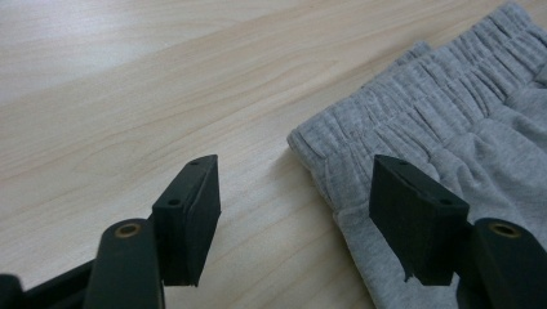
Range to the point at column 494, row 95? Answer in a sentence.
In this image, the depth of the point at column 494, row 95 is roughly 6.3 inches.
How long would a straight line from the point at column 476, row 90 to the shorts at column 453, row 122 be? Answer in a sentence.
The segment joining the point at column 476, row 90 and the shorts at column 453, row 122 has a length of 1.2 inches.
does the camera sit more than 10 inches from the shorts at column 453, row 122
no
